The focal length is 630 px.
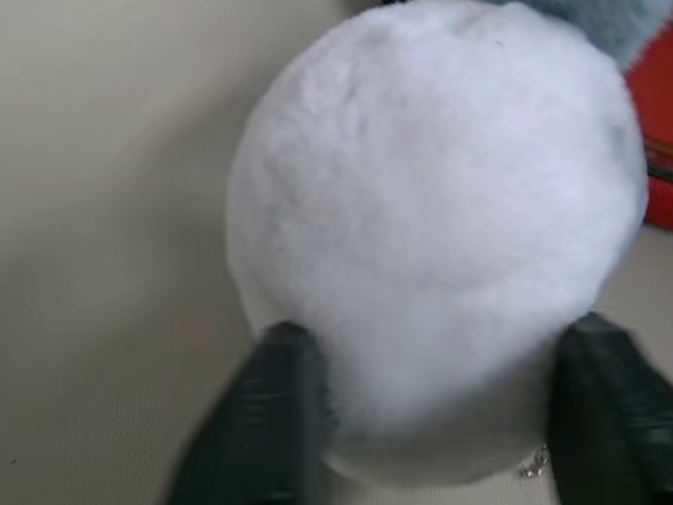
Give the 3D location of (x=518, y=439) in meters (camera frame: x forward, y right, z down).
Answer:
(0.089, 0.026, 0.027)

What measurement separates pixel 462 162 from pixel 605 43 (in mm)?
41

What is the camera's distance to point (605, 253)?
8.9 cm

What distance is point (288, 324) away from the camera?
0.092 meters

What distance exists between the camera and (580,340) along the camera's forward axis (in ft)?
0.274

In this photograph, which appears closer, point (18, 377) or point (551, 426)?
point (551, 426)

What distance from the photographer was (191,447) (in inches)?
2.84

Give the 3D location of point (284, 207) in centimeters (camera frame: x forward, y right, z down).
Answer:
(9.2, -0.7, -0.7)

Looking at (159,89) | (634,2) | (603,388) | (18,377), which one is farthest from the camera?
(159,89)

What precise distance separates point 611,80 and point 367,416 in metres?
0.066

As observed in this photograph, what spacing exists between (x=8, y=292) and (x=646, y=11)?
137 mm

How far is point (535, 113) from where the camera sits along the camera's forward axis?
0.089 m

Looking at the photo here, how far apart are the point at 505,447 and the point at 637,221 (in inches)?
1.62

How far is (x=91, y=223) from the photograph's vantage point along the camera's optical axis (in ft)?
0.485

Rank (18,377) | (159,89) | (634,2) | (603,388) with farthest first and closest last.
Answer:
1. (159,89)
2. (18,377)
3. (634,2)
4. (603,388)

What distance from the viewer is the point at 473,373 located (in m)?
0.084

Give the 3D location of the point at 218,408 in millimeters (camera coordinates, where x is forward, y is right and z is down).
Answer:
(76, -14, 19)

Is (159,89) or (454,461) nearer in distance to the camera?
(454,461)

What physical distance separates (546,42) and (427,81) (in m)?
0.022

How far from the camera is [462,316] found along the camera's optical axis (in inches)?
3.29

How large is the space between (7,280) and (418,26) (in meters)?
0.103

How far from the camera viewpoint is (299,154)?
9.3 cm

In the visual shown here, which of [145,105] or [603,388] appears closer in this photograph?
[603,388]
